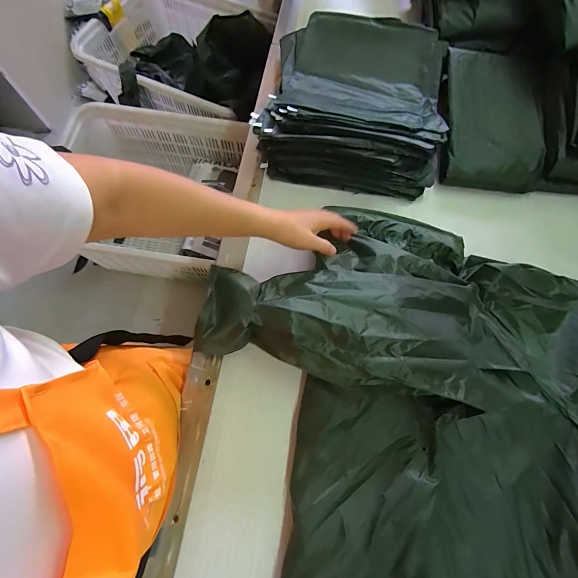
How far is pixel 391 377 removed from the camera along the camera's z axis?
422 mm

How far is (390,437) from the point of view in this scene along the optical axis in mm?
445

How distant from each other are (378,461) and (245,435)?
190 mm

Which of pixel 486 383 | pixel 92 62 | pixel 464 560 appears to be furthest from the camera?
pixel 92 62

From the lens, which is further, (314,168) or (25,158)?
(314,168)

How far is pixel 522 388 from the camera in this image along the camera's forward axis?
0.495m

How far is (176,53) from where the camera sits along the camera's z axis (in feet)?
4.983

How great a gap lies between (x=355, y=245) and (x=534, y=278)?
0.302m

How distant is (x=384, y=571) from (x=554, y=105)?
80.0 centimetres

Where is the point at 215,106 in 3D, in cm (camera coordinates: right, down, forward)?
(-27.5, -68.1, 120.3)

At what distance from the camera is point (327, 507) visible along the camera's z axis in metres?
0.408

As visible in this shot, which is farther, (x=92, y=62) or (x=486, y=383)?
(x=92, y=62)

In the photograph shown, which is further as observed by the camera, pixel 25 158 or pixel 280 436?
pixel 280 436

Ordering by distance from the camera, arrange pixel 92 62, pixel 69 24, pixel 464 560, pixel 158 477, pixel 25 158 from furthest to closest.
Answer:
1. pixel 69 24
2. pixel 92 62
3. pixel 464 560
4. pixel 158 477
5. pixel 25 158

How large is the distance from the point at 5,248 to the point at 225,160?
1243mm

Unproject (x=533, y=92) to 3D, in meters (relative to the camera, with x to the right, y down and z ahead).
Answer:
(0.469, -0.376, 0.616)

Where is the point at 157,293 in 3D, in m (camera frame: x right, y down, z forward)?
(-0.589, 0.022, 1.438)

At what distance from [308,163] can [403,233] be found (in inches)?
8.42

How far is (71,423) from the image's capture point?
0.682 feet

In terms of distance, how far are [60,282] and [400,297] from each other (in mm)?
1482

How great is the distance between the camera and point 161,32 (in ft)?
5.173

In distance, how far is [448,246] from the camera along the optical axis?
517 millimetres

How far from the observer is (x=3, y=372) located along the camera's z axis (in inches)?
7.06
